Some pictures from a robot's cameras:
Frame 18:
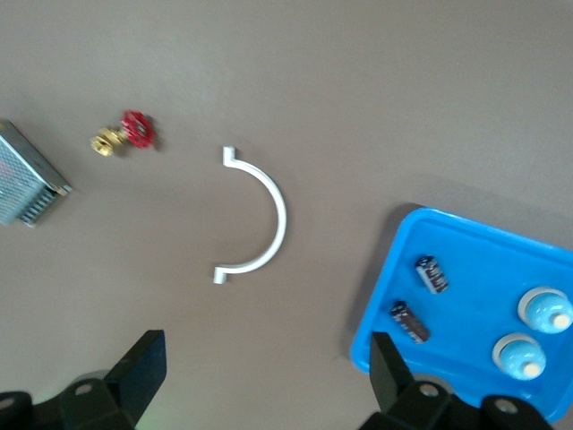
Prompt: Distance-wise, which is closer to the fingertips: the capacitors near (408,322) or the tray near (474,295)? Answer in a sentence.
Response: It's the capacitors that's closer.

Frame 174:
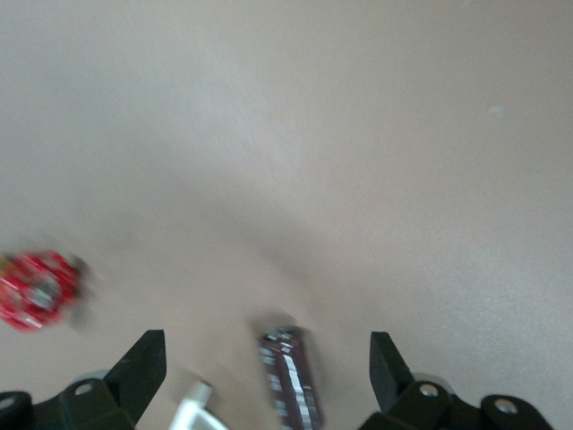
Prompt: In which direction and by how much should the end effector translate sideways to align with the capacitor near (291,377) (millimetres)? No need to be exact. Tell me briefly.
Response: 12 millimeters to the right, roughly.

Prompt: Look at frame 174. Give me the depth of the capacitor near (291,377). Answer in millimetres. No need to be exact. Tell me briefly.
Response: 210 millimeters or so.

